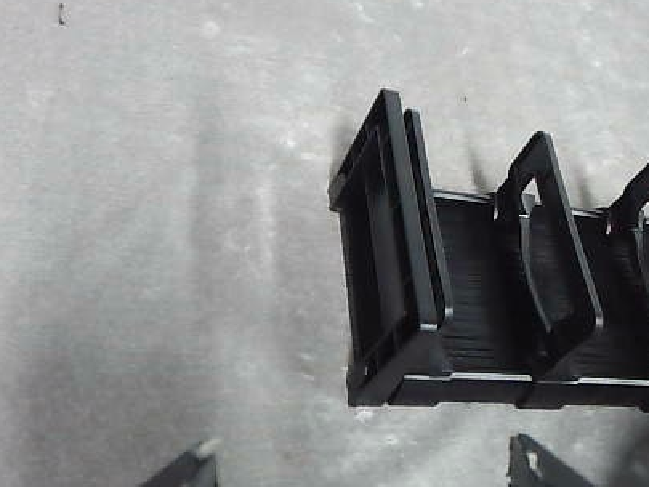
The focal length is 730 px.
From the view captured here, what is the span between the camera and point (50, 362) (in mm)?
297

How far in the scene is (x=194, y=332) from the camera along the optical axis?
1.058ft

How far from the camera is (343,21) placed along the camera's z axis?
18.38 inches

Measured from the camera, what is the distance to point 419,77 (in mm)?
460

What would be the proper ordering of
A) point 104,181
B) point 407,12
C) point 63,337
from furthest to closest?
point 407,12 → point 104,181 → point 63,337

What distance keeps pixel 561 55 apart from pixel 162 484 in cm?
48.8

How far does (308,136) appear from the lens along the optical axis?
40.6 centimetres

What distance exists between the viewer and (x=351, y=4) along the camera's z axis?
478 millimetres

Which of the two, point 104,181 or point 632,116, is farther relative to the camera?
point 632,116

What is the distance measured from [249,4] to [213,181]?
13.8 cm

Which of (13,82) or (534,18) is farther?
(534,18)

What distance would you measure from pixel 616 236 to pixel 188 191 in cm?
23.6

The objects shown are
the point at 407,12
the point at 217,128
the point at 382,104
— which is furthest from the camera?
the point at 407,12

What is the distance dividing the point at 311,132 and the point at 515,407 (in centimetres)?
18.4

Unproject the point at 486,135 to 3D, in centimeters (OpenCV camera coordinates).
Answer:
(10.0, -6.7, 45.0)

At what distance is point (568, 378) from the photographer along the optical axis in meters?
0.336

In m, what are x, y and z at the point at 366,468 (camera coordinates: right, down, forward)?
(0.018, 0.098, 0.310)

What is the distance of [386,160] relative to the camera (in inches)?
12.53

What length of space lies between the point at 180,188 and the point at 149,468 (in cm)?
13.8

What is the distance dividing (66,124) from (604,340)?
292 mm

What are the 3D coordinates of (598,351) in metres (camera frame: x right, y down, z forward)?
(0.142, 0.056, 0.369)

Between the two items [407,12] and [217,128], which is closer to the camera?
[217,128]

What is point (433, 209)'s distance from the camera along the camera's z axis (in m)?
0.299
